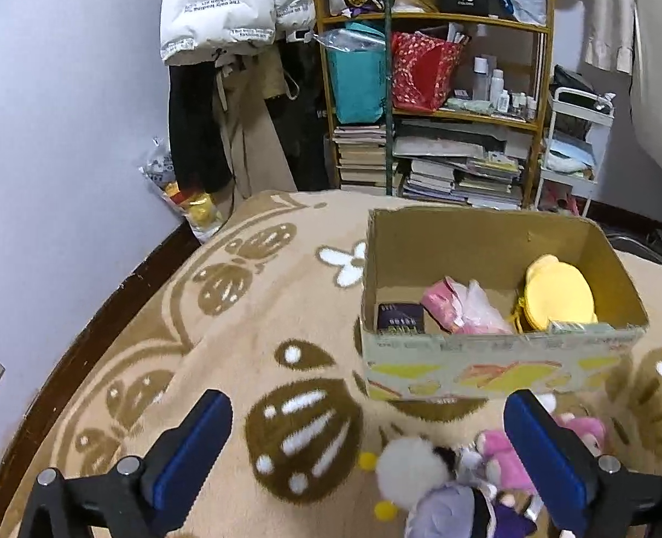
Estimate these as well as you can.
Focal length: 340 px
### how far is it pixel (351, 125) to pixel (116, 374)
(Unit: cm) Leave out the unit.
95.8

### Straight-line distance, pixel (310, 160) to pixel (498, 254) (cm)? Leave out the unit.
99.2

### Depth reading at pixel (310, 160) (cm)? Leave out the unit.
120.2

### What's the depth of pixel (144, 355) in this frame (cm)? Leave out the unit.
37.6

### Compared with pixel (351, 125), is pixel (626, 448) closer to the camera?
Yep.

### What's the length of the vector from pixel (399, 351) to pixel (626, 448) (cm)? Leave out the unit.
26.1

